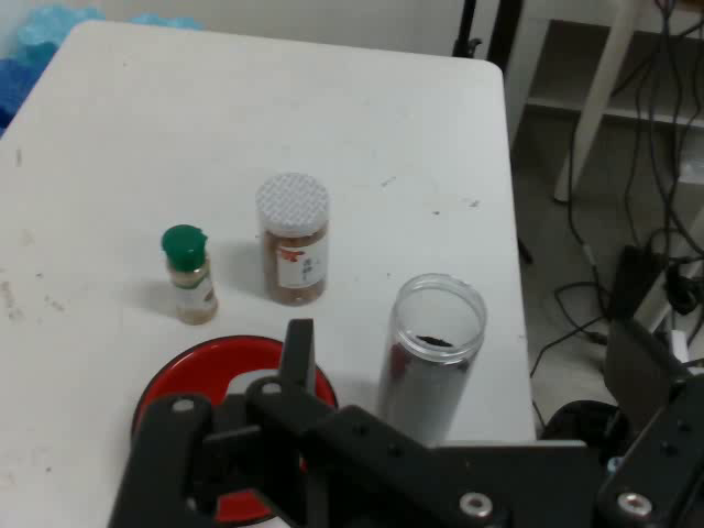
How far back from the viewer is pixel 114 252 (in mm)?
679

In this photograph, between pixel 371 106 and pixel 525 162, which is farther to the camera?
pixel 525 162

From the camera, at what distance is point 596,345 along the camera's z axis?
4.248 feet

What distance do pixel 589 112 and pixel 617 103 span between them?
4.71 inches

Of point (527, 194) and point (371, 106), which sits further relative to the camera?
point (527, 194)

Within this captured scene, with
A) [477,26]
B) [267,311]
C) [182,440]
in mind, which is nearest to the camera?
[182,440]

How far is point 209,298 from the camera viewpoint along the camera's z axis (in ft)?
2.014

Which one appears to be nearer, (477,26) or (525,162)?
(477,26)

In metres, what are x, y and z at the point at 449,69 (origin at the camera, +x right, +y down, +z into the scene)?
(0.131, -0.263, 0.907)

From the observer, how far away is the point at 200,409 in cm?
12.6

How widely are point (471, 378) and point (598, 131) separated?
1.292 m

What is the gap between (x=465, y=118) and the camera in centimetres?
84.4

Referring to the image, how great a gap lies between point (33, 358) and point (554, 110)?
4.906 feet

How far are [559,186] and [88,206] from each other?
110.8cm

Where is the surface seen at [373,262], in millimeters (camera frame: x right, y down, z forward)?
(21, -1, 687)

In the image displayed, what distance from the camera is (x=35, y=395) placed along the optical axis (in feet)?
1.888

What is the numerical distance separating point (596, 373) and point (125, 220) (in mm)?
921

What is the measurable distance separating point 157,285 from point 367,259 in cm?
21.2

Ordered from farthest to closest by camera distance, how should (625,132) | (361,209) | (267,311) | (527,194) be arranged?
(625,132) > (527,194) > (361,209) > (267,311)

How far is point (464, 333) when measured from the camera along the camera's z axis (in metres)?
0.447

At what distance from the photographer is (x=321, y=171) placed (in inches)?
30.33

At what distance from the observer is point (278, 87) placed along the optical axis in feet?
2.842

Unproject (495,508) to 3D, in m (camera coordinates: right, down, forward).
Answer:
(0.019, 0.034, 0.091)
